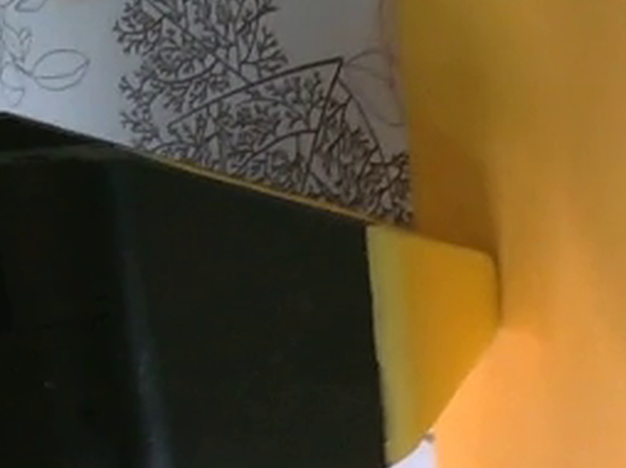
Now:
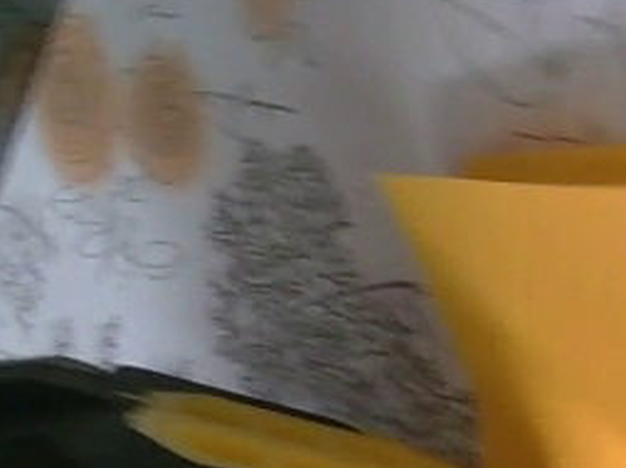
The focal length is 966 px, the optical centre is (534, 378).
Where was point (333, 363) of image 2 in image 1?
[260, 147]
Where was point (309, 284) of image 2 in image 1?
[232, 73]
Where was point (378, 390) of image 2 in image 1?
[305, 167]
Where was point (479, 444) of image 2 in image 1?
[409, 204]
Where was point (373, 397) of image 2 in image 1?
[299, 175]
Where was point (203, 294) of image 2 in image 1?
[113, 98]
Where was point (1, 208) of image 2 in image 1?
out of view
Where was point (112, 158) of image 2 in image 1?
out of view
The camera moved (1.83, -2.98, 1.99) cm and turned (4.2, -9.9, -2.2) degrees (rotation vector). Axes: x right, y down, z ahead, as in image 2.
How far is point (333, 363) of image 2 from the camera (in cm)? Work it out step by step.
Same point in image 1: (260, 147)
Lens distortion: small
Without the rotation = (260, 147) rotated by (-4.2, 9.9, 2.2) degrees = (443, 220)
Parallax in y = 220 - 363 = -143 px
Pixels from centre = 220 - 378 = -158 px
Depth = (focal length × move down - pixels from centre × move ahead) / parallax = (966 × (-2.98) - (-158) × 1.99) / (-143) = (-2878.68 - (-314.42)) / (-143) = -2564.26 / (-143) = 17.9 cm
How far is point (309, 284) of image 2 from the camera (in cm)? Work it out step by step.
Same point in image 1: (232, 73)
Lens distortion: small
Without the rotation = (232, 73) rotated by (-4.2, 9.9, 2.2) degrees = (421, 151)
Parallax in y = 151 - 284 = -133 px
Pixels from centre = 151 - 378 = -227 px
Depth = (focal length × move down - pixels from centre × move ahead) / parallax = (966 × (-2.98) - (-227) × 1.99) / (-133) = (-2878.68 - (-451.73)) / (-133) = -2426.95 / (-133) = 18.2 cm
